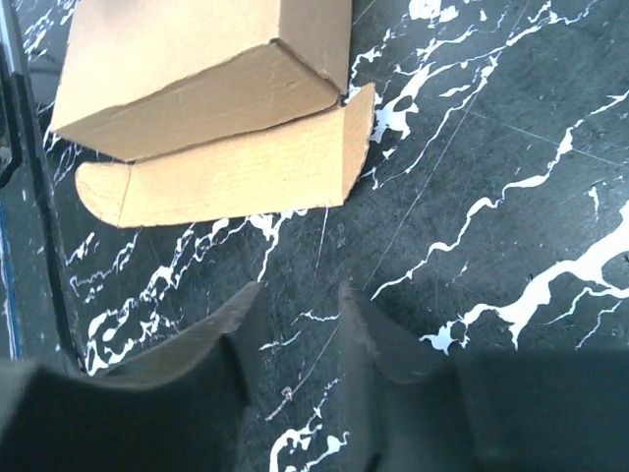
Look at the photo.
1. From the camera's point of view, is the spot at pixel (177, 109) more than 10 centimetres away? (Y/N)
Y
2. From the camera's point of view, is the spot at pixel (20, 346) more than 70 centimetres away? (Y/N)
N
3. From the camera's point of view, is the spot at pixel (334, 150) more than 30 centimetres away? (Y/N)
N
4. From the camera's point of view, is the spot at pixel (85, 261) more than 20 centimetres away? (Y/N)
Y
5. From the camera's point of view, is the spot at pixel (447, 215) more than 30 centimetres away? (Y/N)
N
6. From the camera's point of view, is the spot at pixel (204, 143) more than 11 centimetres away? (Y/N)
Y
